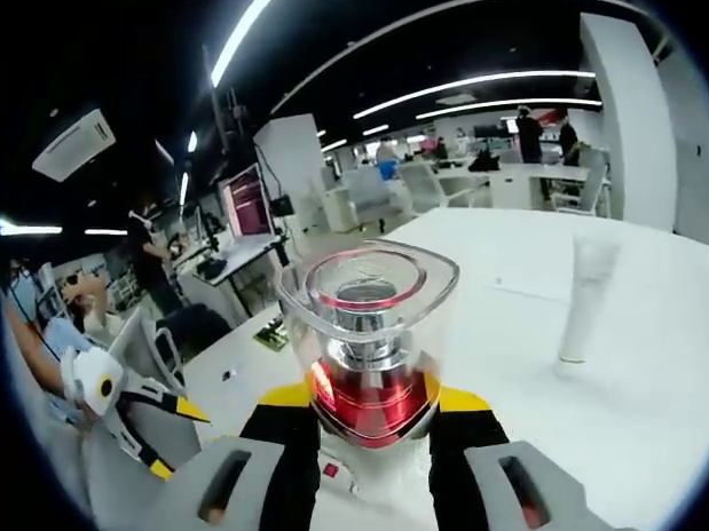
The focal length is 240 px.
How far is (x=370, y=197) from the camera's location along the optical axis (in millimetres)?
2748

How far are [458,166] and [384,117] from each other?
2.954 metres

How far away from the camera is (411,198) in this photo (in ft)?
6.770

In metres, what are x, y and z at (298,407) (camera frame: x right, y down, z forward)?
(-0.021, 0.051, 0.075)

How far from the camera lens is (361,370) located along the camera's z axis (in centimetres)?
6.3

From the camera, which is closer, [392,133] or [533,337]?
[533,337]

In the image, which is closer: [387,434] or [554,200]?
[387,434]

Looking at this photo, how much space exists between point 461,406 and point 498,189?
2.314m

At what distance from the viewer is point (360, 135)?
5.044m

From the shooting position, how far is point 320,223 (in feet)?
14.948

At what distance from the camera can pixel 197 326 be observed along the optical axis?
1227 mm

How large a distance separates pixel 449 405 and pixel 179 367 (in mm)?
1503

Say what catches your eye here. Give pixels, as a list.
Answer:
- clear cap (368, 287)
- slim white tube (584, 298)

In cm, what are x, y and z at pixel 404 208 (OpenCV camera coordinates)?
(54.6, -62.5, 257.2)

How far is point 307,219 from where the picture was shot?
4.600 metres

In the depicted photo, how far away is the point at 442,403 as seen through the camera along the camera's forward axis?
0.267 ft

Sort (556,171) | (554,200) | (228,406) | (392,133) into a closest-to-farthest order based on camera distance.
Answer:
1. (228,406)
2. (554,200)
3. (556,171)
4. (392,133)

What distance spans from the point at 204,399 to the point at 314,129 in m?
5.099
